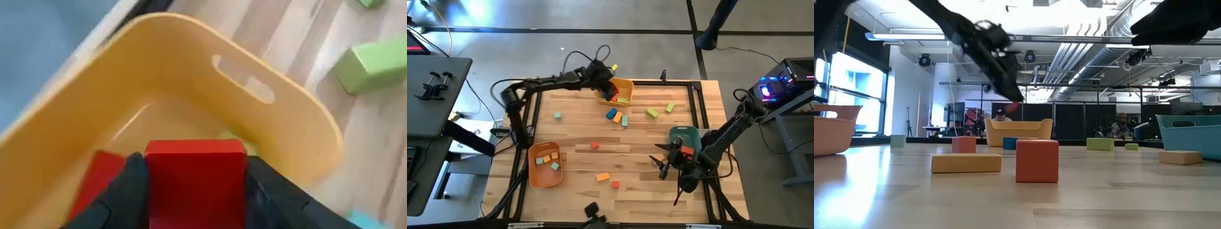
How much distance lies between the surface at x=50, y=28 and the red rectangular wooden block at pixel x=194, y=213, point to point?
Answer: I'd say 131.8 centimetres.
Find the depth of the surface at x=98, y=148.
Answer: Depth: 23.3 centimetres.
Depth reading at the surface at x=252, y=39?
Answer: Estimated at 31.6 centimetres.
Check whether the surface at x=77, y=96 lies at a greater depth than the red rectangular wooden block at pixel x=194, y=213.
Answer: yes
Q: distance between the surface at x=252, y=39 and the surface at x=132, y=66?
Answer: ~13.6 centimetres
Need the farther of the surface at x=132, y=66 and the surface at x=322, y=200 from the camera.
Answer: The surface at x=322, y=200 sits farther back.
